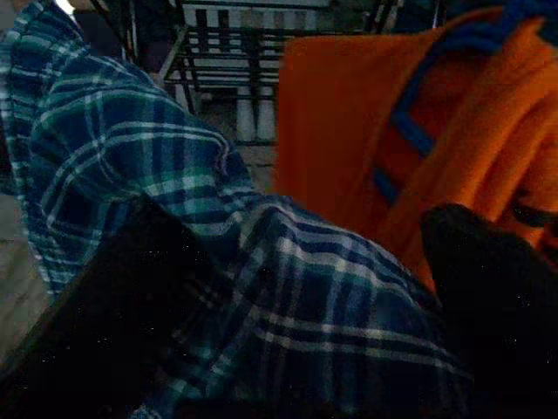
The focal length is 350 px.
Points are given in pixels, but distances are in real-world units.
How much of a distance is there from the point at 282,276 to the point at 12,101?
106mm

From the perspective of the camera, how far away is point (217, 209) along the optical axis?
80 millimetres

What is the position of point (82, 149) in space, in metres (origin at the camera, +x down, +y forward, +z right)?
(-0.014, 0.088, -0.049)

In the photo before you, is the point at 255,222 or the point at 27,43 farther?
the point at 27,43

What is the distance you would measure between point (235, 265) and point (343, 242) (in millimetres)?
25

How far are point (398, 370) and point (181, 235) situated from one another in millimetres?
53

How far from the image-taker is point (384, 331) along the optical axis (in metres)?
0.07

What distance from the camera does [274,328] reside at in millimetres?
74

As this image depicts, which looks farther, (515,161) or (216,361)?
(515,161)

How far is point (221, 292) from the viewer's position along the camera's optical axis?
0.08 meters

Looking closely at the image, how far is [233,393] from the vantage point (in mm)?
80

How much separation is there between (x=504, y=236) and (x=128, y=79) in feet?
0.32

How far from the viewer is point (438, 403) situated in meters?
0.07

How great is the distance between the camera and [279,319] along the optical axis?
72 mm

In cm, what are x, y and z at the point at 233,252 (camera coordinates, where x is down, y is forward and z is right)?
(1.1, 8.0, -1.0)

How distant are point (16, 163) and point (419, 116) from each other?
0.17 meters

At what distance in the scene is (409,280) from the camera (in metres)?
0.09

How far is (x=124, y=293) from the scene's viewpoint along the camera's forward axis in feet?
0.20

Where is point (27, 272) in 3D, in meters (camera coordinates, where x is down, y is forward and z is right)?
(0.161, 0.843, -0.606)

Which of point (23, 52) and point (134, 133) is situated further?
point (23, 52)

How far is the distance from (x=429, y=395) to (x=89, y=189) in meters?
0.09
